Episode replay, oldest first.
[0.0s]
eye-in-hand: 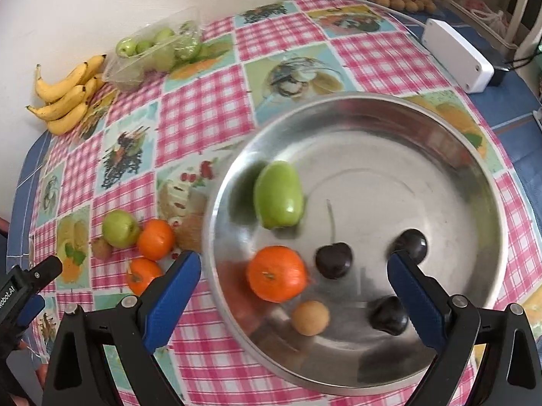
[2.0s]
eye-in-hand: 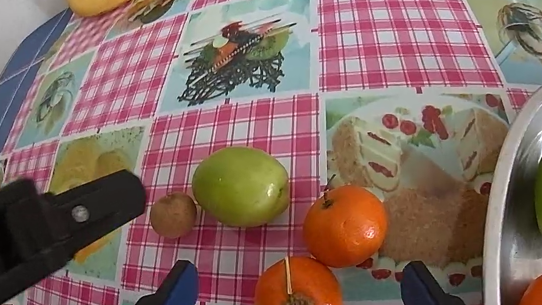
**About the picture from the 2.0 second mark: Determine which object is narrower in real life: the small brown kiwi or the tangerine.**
small brown kiwi

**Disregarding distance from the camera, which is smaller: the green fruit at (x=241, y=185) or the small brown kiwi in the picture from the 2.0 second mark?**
small brown kiwi

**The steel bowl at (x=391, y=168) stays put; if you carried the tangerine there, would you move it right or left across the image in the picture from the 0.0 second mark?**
right

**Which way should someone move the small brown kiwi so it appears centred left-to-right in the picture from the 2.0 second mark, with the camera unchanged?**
right

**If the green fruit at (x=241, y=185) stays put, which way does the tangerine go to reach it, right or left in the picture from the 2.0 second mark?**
left

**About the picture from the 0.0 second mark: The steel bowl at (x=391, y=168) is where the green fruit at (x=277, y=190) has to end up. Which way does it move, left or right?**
right

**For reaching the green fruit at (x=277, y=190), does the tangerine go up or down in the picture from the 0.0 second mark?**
up

